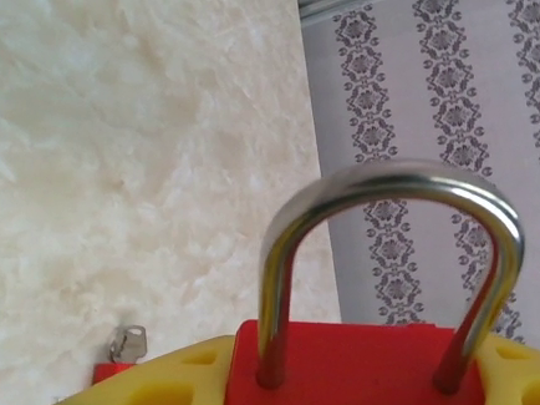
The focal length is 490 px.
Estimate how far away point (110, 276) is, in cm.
35.4
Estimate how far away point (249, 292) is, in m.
0.509
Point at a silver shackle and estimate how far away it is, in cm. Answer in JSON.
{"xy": [381, 180], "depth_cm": 5.3}
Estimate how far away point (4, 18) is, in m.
0.315
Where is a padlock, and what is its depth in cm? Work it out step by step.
Pixel: (365, 398)
Endpoints: (259, 305), (474, 351)
Span in the image = √((474 - 259)² + (351 - 305)²) = 220 px
Physical span ≈ 3.1 cm
Distance from the camera = focal length × physical span / span in the image = 490 × 3.1 / 220 = 6.9 cm
